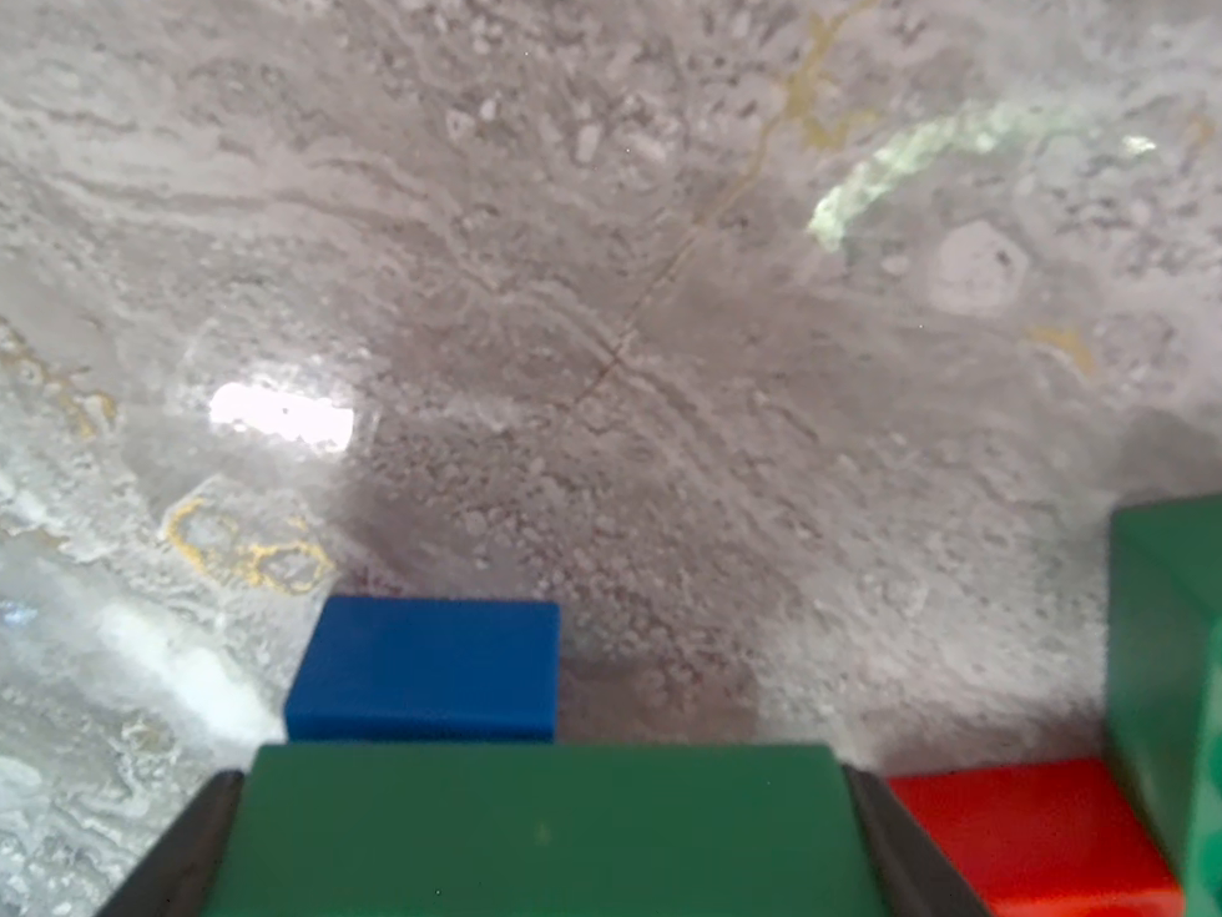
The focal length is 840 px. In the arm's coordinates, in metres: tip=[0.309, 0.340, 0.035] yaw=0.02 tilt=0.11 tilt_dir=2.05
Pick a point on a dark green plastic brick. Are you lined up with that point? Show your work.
Dark green plastic brick: pixel (548, 903)
Where the gripper would land: (539, 822)
Gap right in the picture ≈ 0.001 m
Gap up in the picture ≈ 0.009 m (measured in the arm's xy plane; from this camera angle, the point appears below the landing spot)
Picture right, in the arm's axes = (cos(yaw), sin(yaw)) = (cos(0.02), sin(0.02)) = (1.000, 0.020)
Picture up, in the arm's axes = (-sin(yaw), cos(yaw)) = (-0.020, 1.000)
Move = gap right × picture right + gap up × picture up = 0.001 × (1.000, 0.020) + 0.009 × (-0.020, 1.000) = (0.001, 0.009) m
Target = tip + move = (0.309, 0.340) + (0.001, 0.009) = (0.310, 0.349) m
Length of the move = √(0.001² + 0.009²) = 0.009 m
Lined up (within 0.02 m)? 0.009 < 0.02, so yes
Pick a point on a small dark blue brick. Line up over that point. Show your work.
Small dark blue brick: pixel (423, 666)
Where the gripper would land: (539, 822)
Gap right in the picture ≈ -0.015 m
Gap up in the picture ≈ 0.010 m
Picture right, in the arm's axes = (cos(yaw), sin(yaw)) = (cos(0.02), sin(0.02)) = (1.000, 0.020)
Picture up, in the arm's axes = (-sin(yaw), cos(yaw)) = (-0.020, 1.000)
Move = gap right × picture right + gap up × picture up = -0.015 × (1.000, 0.020) + 0.010 × (-0.020, 1.000) = (-0.015, 0.010) m
Target = tip + move = (0.309, 0.340) + (-0.015, 0.010) = (0.294, 0.350) m
Length of the move = √((-0.015)² + 0.010²) = 0.018 m
Already lined up (within 0.02 m)? 0.018 < 0.02, so yes
